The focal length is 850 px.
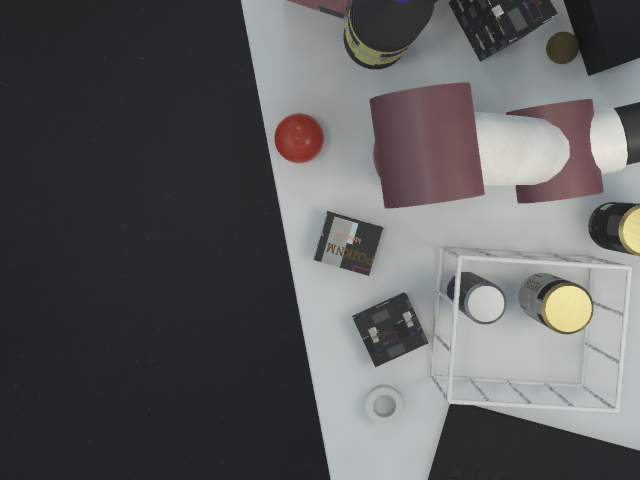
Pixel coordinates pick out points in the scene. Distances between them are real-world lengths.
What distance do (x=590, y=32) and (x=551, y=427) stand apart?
53.9cm

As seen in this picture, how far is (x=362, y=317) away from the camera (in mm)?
1160

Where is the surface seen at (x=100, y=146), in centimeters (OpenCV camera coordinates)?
(-51.5, -22.0, 200.8)

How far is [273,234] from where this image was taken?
2030 mm

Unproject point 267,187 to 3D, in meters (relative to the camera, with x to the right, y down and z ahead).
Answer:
(-0.124, -0.124, 2.023)

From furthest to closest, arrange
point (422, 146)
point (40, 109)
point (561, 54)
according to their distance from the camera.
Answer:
point (40, 109)
point (561, 54)
point (422, 146)

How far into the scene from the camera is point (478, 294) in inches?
41.51

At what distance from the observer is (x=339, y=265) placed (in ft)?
3.790

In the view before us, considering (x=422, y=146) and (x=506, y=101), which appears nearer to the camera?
(x=422, y=146)

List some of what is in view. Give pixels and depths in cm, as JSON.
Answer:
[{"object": "can", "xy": [556, 303], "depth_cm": 106.9}]

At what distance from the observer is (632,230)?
3.496 ft

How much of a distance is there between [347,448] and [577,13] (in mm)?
669

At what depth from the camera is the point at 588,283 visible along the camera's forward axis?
1188 millimetres

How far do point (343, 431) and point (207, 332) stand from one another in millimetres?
898

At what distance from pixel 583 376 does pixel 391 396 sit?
0.271 meters

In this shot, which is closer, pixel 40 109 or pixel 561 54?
pixel 561 54

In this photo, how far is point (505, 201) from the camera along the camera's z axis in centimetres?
118.2

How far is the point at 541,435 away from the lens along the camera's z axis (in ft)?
3.913
